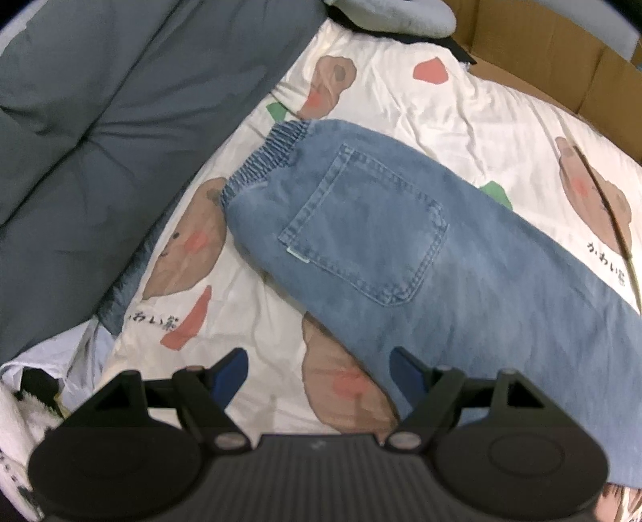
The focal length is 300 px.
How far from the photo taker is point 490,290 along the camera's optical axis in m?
0.283

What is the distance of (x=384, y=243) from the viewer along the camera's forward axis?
0.997ft

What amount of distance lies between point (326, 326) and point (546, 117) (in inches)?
20.82

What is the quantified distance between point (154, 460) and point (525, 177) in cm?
46.3

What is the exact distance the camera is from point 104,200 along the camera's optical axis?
309mm

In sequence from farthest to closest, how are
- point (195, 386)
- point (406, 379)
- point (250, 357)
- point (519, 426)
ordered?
1. point (250, 357)
2. point (406, 379)
3. point (195, 386)
4. point (519, 426)

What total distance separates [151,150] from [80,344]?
278mm

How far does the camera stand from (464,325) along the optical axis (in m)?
0.272

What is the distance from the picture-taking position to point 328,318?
0.947 ft

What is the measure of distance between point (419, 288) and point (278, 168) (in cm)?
20.1

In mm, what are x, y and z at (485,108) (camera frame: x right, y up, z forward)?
(261, 268, 384)

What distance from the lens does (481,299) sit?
0.918 feet

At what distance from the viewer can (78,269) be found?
293mm

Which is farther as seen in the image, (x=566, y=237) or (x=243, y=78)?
(x=243, y=78)

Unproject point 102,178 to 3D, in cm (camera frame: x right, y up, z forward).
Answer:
(-29.0, 12.2, 29.4)

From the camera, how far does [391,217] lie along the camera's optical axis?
310mm

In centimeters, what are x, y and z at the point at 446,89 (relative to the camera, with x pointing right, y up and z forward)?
(19.0, 28.7, 37.8)

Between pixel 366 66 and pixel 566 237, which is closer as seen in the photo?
pixel 566 237

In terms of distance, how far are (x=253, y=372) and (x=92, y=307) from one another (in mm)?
255

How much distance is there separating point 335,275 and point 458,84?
39.1 centimetres

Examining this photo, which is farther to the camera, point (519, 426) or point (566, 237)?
point (566, 237)

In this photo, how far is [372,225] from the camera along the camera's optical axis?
309 mm

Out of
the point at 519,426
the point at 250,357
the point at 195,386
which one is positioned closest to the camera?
the point at 519,426
